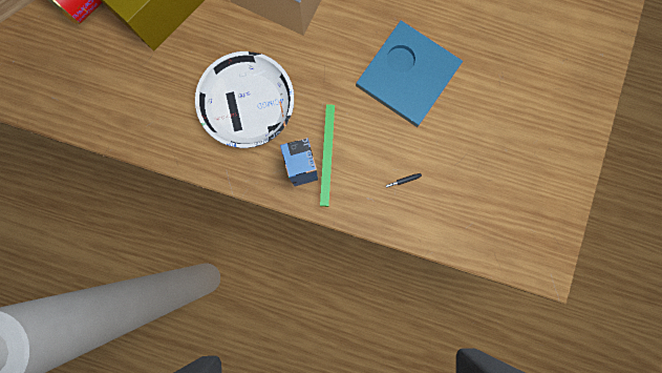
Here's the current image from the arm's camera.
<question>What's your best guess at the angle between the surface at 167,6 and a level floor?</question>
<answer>90°</answer>
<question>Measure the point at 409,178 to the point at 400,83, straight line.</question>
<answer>4.3 inches</answer>
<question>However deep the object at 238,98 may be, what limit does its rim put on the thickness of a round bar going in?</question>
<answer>4.0 inches</answer>
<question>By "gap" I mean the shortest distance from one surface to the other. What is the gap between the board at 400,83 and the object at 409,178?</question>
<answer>2.1 inches</answer>
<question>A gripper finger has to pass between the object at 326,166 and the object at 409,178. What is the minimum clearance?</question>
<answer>2.5 inches</answer>
